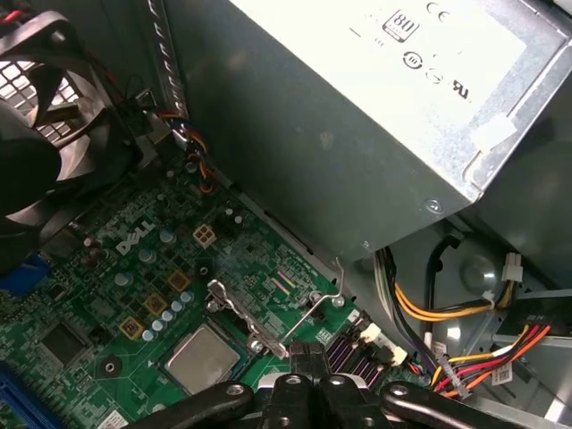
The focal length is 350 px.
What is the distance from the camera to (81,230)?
0.717 ft

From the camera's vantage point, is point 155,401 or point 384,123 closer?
point 384,123

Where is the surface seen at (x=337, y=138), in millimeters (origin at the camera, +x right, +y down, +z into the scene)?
(18, -28, 122)

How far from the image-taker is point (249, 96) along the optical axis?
0.143 meters

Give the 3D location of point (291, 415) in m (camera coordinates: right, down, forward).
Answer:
(0.002, 0.053, 0.095)

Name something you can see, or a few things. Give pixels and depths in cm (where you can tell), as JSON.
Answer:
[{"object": "green motherboard", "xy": [108, 296], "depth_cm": 21.1}, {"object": "grey power supply", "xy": [357, 117], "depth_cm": 10.6}, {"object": "cpu", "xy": [204, 358], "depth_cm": 20.3}, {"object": "metal retaining bracket", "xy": [234, 308], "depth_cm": 21.6}, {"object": "black fan", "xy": [45, 117]}, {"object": "thin wire lever", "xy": [310, 312]}]

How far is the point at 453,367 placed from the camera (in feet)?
0.632

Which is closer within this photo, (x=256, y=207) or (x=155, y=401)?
(x=155, y=401)

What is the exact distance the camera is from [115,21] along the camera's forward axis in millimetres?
151

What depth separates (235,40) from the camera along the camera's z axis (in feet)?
0.397

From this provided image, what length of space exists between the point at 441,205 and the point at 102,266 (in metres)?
0.195

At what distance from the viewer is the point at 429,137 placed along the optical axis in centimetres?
10.2

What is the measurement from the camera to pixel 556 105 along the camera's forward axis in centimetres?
16.0

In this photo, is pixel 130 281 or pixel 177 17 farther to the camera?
pixel 130 281

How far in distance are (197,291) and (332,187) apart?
11.6 cm

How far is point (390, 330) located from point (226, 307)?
0.109 metres

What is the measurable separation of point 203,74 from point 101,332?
156 millimetres

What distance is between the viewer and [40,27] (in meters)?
0.095
